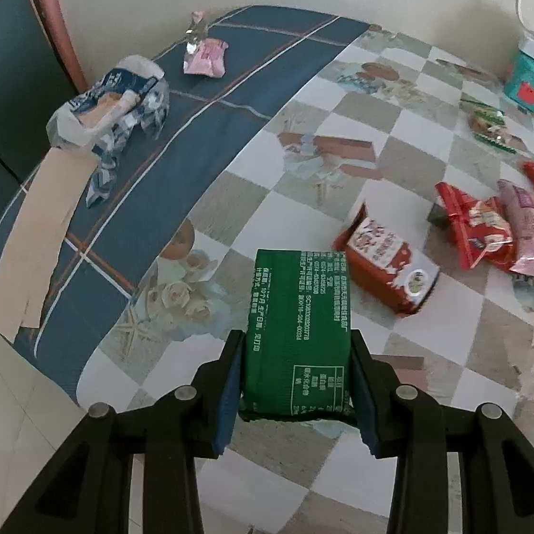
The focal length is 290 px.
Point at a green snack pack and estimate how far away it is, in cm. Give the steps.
Location: (299, 319)
Edges: (246, 333), (349, 336)
Apparent span = √((349 - 246)² + (336 - 333)²) = 103 px
True span ≈ 3.8 cm
Distance = focal length · true span / apparent span = 290 · 3.8 / 103 = 10.7 cm
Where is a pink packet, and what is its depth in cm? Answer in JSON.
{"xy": [528, 218], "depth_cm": 19.4}
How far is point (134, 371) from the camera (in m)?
0.179
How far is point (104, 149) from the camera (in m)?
0.217
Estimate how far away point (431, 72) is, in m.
0.335
